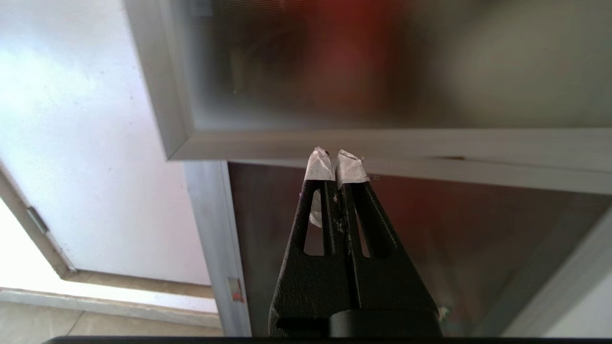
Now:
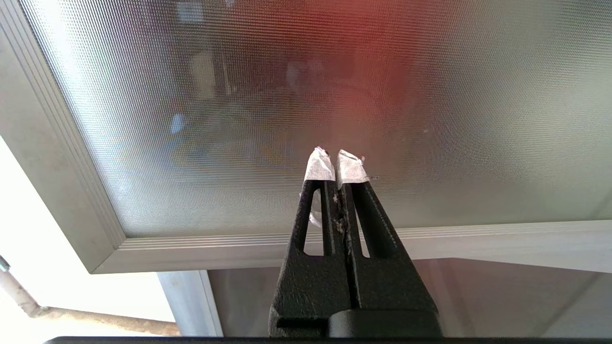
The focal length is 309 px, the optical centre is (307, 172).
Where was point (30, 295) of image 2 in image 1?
[62, 257]
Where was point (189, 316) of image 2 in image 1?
[212, 243]
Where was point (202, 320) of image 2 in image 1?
[222, 247]
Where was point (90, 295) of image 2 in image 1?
[115, 258]
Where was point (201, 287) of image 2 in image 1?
[223, 212]
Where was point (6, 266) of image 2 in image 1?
[45, 229]
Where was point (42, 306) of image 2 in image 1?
[72, 270]
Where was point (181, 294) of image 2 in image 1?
[207, 220]
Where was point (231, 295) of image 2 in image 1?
[247, 220]
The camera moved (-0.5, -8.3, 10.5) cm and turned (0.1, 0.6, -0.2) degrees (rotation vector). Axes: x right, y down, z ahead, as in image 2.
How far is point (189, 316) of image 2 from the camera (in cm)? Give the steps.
Match in image 1: (212, 243)
Lens distortion: small
Without the rotation = (212, 243) rotated by (-0.1, -0.6, 0.2) degrees = (208, 243)
Shift in y = 243 - 316 = -73 px
Pixels from centre = 243 - 172 = 71 px
Depth = (focal length × move down - pixels from centre × move ahead) / shift = (309 × (-8.3) - 71 × 10.5) / (-73) = (-2564.7 - 745.5) / (-73) = -3310.2 / (-73) = 45.3 cm
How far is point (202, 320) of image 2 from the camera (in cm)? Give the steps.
Match in image 1: (222, 247)
Lens distortion: small
Without the rotation = (222, 247) rotated by (-0.1, -0.6, 0.2) degrees = (218, 247)
Shift in y = 247 - 320 = -73 px
Pixels from centre = 247 - 172 = 75 px
Depth = (focal length × move down - pixels from centre × move ahead) / shift = (309 × (-8.3) - 75 × 10.5) / (-73) = (-2564.7 - 787.5) / (-73) = -3352.2 / (-73) = 45.9 cm
